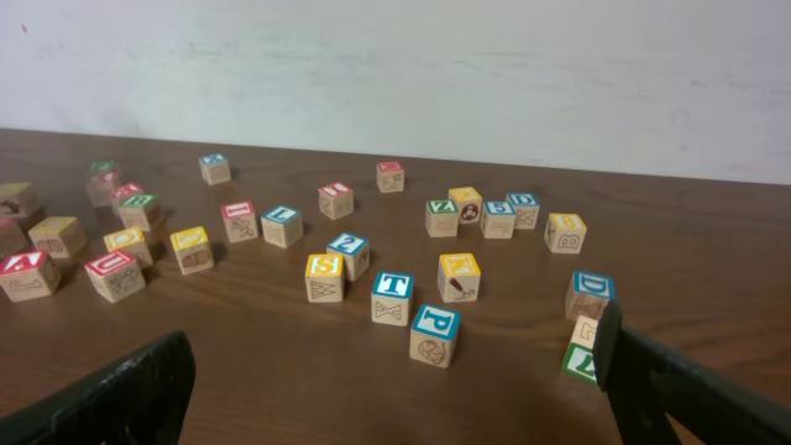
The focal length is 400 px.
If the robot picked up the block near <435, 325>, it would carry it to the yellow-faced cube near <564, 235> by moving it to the right in the frame.
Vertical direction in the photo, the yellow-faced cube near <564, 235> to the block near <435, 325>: down.
